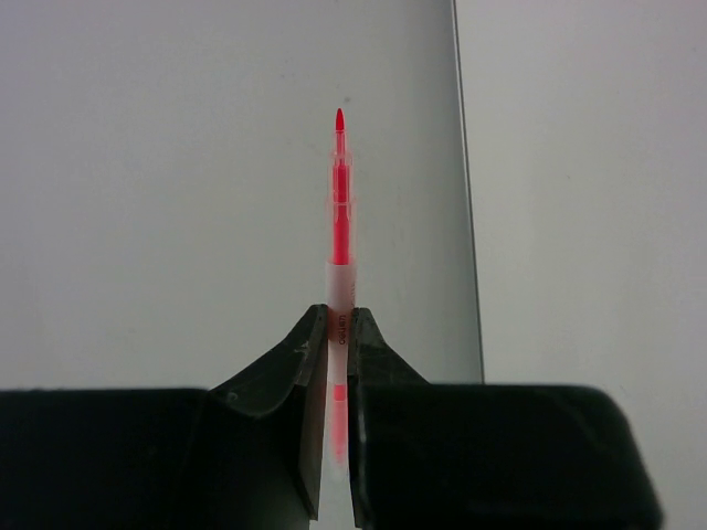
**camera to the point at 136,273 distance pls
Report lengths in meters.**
Roughly 0.558 meters.

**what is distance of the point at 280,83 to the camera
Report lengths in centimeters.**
Maybe 57.2 centimeters.

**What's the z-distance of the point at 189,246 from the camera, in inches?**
22.3 inches, roughly.

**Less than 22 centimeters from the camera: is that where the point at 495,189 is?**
Nope.

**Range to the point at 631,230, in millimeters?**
309 millimeters.

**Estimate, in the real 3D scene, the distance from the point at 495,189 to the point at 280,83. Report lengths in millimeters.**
I get 315 millimeters.

